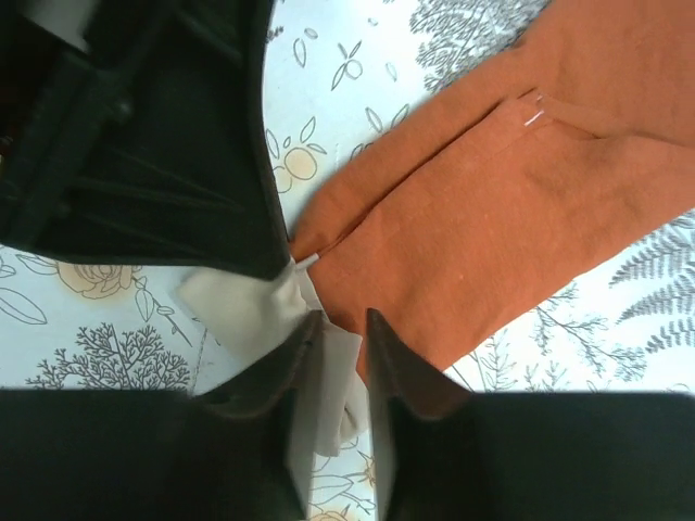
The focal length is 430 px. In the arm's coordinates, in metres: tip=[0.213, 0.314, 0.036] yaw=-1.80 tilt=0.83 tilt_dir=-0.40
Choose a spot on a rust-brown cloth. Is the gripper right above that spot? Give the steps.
Rust-brown cloth: at (554, 156)
Spot straight below the gripper: (338, 313)
Offset right in the picture ~ 0.089 m
Offset up in the picture ~ 0.062 m
Picture right, in the arm's axes = (cos(yaw), sin(yaw)) = (cos(-1.80), sin(-1.80)) = (-0.227, -0.974)
Picture up, in the arm's axes = (-sin(yaw), cos(yaw)) = (0.974, -0.227)
Move = offset right * picture right + offset up * picture up = 0.089 * (-0.227, -0.974) + 0.062 * (0.974, -0.227) = (0.040, -0.101) m
New position = tip + move = (0.213, 0.314) + (0.040, -0.101) = (0.253, 0.213) m
Distance to move = sqrt(0.040**2 + (-0.101)**2) = 0.109 m
Lined up (within 0.02 m)? 0.109 >= 0.02, so no
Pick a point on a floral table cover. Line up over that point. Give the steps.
Floral table cover: at (353, 64)
Spot straight below the gripper: (338, 313)
Offset right in the picture ~ 0.006 m
Offset up in the picture ~ 0.095 m
Picture right, in the arm's axes = (cos(yaw), sin(yaw)) = (cos(-1.80), sin(-1.80)) = (-0.227, -0.974)
Picture up, in the arm's axes = (-sin(yaw), cos(yaw)) = (0.974, -0.227)
Move = offset right * picture right + offset up * picture up = 0.006 * (-0.227, -0.974) + 0.095 * (0.974, -0.227) = (0.091, -0.027) m
New position = tip + move = (0.213, 0.314) + (0.091, -0.027) = (0.304, 0.287) m
Distance to move = sqrt(0.091**2 + (-0.027)**2) = 0.095 m
Already lined up (within 0.02 m)? 0.095 >= 0.02, so no
